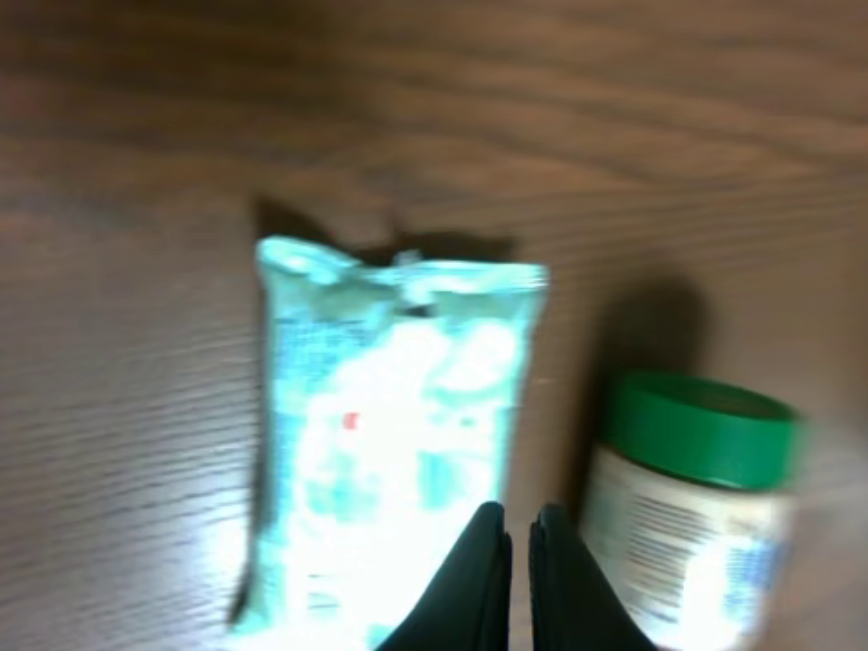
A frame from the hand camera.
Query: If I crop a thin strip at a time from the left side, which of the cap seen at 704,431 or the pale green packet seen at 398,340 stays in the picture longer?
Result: the cap
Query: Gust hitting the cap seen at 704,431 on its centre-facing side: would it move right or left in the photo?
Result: right
